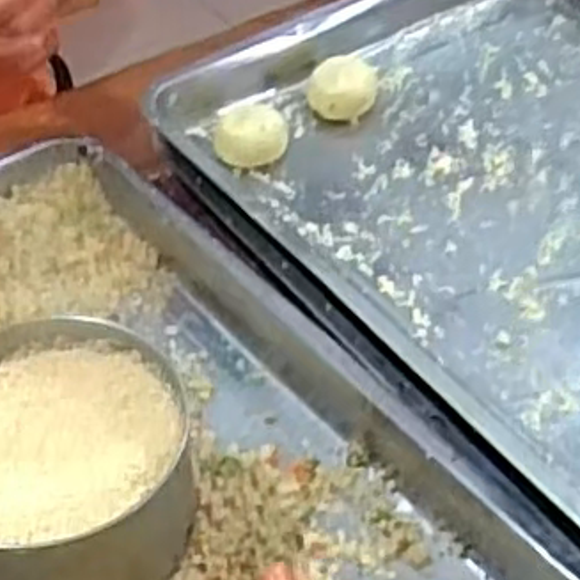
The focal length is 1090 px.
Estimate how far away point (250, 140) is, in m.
0.790
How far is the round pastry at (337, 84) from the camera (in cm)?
83.6
